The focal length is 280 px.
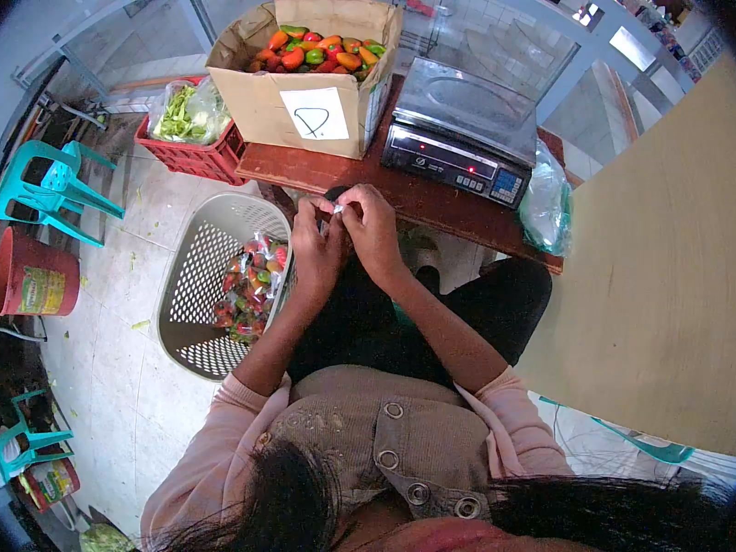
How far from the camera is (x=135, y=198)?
3.465ft

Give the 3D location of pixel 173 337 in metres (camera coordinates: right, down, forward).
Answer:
(-0.507, 0.167, 0.603)

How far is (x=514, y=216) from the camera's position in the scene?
60.5 cm

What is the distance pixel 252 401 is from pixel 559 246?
0.745 meters

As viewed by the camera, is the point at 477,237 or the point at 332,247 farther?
the point at 477,237

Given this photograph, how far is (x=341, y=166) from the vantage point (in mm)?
613

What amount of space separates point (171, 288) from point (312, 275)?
50.4cm

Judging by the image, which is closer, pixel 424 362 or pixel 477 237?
pixel 424 362

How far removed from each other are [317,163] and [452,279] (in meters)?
0.618

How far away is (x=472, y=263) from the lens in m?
1.029

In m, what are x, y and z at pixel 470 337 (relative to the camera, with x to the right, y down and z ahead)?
(0.136, 0.082, 0.353)

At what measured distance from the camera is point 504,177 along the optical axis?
561mm

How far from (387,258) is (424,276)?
66.1 centimetres

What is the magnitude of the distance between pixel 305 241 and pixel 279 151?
0.409 metres

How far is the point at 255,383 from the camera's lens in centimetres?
35.1

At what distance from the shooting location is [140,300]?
3.171 ft

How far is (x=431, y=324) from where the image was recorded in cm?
36.2

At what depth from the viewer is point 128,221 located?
3.373 feet

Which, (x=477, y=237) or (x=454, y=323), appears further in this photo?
(x=477, y=237)

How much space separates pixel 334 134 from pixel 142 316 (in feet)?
3.731

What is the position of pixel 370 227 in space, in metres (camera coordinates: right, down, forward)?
(0.003, -0.059, 0.346)
